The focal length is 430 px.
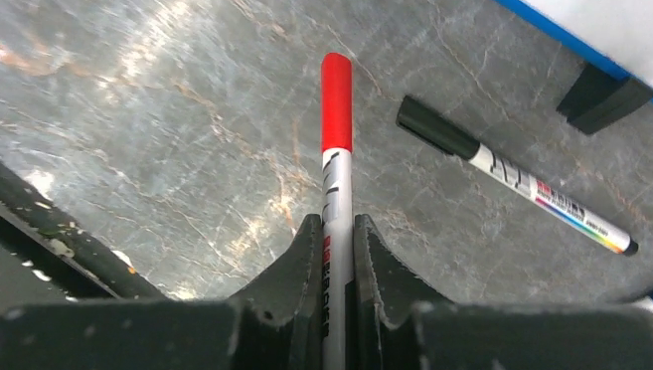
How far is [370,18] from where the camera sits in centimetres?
18.3

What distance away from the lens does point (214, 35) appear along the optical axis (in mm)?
189

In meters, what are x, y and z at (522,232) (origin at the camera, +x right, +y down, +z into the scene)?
(0.100, 0.024, 0.214)

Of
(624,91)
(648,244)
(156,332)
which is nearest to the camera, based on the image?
(156,332)

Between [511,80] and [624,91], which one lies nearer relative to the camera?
[624,91]

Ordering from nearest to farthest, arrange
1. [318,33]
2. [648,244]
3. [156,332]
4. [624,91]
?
[156,332] < [624,91] < [318,33] < [648,244]

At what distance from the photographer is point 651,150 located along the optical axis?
197 millimetres

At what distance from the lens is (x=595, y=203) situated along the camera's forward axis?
0.207m

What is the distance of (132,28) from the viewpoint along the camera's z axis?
0.621ft

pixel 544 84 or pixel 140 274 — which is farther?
pixel 140 274

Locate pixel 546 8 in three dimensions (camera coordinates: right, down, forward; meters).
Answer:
(0.082, -0.066, 0.154)

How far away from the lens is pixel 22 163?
0.213 meters

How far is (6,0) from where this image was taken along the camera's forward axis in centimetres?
18.8

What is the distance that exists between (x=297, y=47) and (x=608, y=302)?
21.1 centimetres

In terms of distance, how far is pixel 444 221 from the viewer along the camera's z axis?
214 mm

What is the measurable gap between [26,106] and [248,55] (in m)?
0.108

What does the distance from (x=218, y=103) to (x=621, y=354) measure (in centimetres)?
19.0

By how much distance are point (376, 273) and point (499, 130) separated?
0.134 meters

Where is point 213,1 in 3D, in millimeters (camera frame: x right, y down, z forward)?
(-48, -79, 184)

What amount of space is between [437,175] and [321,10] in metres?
0.093

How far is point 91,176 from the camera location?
0.214 metres

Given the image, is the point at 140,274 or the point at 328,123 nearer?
the point at 328,123

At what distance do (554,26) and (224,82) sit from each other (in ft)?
0.458
